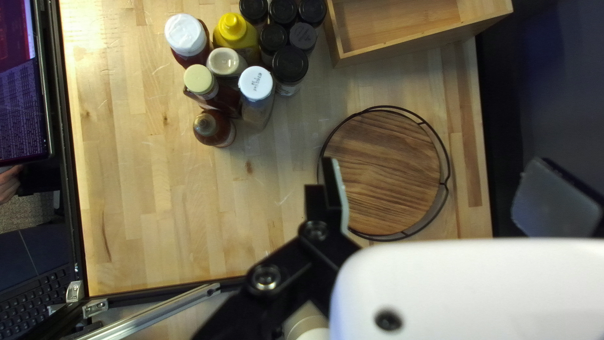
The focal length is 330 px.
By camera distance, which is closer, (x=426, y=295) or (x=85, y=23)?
(x=426, y=295)

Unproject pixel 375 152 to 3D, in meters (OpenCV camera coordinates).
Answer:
(0.145, -0.023, 0.607)

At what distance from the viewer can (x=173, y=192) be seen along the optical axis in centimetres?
60.4

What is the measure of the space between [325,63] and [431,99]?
21.8 cm

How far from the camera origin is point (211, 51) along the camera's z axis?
478 mm

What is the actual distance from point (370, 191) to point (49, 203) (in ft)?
4.62

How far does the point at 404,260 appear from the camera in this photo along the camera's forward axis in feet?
0.25

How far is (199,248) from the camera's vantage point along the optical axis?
60.8 centimetres

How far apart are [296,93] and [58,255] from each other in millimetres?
681

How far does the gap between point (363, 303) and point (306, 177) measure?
1.822ft

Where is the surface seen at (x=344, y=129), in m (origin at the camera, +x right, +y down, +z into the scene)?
(0.090, -0.065, 0.607)

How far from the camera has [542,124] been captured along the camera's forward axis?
2.308 ft

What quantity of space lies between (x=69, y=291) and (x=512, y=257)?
0.70 m

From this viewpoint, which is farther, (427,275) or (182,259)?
(182,259)

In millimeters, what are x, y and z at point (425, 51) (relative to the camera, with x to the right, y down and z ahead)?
(250, -219, 640)

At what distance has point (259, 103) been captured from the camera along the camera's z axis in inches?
16.79

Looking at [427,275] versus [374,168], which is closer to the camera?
[427,275]

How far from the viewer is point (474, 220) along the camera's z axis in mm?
650

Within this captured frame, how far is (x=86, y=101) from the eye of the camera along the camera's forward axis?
591mm

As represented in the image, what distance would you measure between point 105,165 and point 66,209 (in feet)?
0.33

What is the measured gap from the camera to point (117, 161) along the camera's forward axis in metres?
0.59
